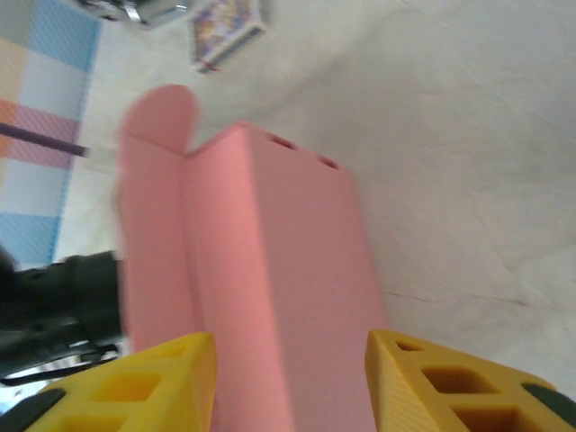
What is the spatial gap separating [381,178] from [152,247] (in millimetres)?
143

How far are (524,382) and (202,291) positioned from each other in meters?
0.120

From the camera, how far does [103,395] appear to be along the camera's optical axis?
68 mm

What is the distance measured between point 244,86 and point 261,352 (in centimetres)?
24.9

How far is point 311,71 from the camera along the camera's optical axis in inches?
10.54

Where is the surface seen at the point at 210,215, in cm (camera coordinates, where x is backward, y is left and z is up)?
(-15.6, 3.2, 0.1)

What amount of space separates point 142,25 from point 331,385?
0.491m

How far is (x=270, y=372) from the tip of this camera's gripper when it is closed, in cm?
4.5

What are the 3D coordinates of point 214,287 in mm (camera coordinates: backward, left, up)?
(-150, 29, -30)

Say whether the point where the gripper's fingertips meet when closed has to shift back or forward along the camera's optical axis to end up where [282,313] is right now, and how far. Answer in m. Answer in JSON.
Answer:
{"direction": "forward", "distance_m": 0.045}

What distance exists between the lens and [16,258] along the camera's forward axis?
592 mm

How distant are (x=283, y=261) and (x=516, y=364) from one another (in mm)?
124

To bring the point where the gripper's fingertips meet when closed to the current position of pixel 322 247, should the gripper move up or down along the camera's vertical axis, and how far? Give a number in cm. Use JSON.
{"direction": "up", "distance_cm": 2.0}

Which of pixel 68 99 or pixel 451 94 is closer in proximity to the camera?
pixel 451 94

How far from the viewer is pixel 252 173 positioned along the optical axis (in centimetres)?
15.0

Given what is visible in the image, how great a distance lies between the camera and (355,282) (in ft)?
0.627

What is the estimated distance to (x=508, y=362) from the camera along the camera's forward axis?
168 millimetres

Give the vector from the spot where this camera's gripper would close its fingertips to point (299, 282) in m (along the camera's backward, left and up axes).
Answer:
(-0.059, -0.005, 0.007)

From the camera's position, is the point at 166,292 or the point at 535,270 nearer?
the point at 166,292

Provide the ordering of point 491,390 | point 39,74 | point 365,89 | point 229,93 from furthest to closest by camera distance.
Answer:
point 39,74 > point 229,93 > point 365,89 > point 491,390

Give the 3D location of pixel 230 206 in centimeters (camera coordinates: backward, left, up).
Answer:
(-15.2, 2.3, 0.5)

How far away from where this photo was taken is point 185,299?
14.9 centimetres

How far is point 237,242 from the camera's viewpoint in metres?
0.147

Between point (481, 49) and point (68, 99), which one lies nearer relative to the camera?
point (481, 49)

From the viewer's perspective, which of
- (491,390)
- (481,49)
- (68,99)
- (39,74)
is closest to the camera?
(491,390)

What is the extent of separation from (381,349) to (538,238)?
13.1 cm

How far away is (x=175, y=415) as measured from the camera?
0.220 feet
